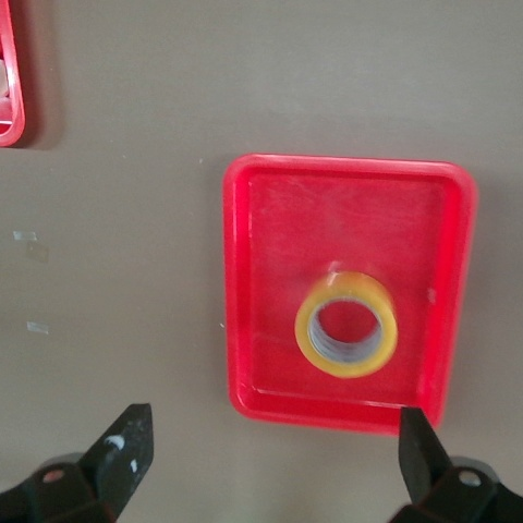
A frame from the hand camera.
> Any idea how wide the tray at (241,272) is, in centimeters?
Probably around 26.9 centimeters.
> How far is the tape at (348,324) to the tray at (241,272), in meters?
Just about 0.144 meters.
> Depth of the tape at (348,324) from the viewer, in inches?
20.4 inches, roughly.
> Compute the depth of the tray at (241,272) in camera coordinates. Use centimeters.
49.5 centimeters or so.
